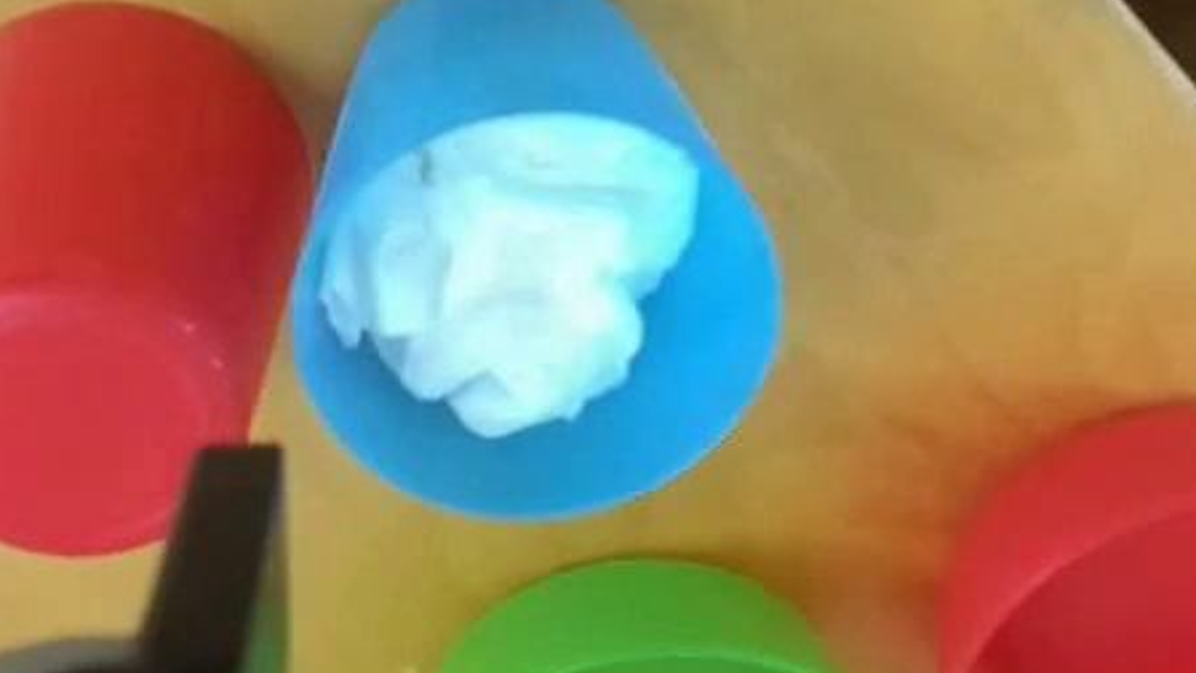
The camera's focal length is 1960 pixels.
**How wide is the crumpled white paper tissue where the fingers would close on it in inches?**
1.8 inches

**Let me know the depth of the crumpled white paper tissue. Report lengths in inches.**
11.3 inches

